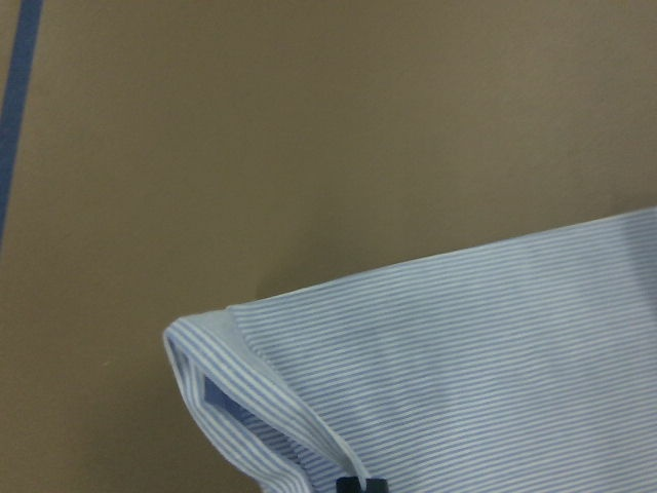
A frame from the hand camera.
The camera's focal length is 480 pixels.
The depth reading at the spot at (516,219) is 0.241 m.
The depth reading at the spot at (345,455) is 0.175 m.
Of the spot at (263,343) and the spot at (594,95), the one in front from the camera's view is the spot at (263,343).
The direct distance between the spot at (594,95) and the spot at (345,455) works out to 0.226 m.
